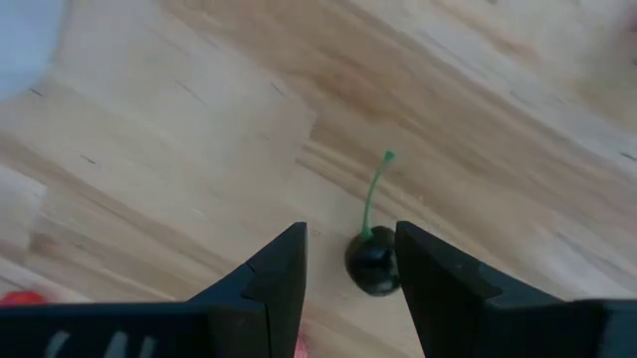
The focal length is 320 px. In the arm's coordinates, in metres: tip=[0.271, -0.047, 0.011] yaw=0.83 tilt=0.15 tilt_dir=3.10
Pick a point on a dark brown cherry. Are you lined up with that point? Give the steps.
Dark brown cherry: pixel (373, 264)
Going straight down, the gripper lands at: (356, 210)
Offset right in the picture ≈ 0.007 m
Offset up in the picture ≈ -0.018 m
Picture right, in the arm's axes = (cos(yaw), sin(yaw)) = (cos(0.83), sin(0.83)) = (0.675, 0.738)
Picture up, in the arm's axes = (-sin(yaw), cos(yaw)) = (-0.738, 0.675)
Move = offset right * picture right + offset up * picture up = 0.007 * (0.675, 0.738) + (-0.018) * (-0.738, 0.675) = (0.018, -0.007) m
New position = tip + move = (0.271, -0.047) + (0.018, -0.007) = (0.289, -0.054) m
Distance to move = sqrt(0.018^2 + (-0.007)^2) = 0.019 m
Lined up (within 0.02 m)? 0.019 < 0.02, so yes
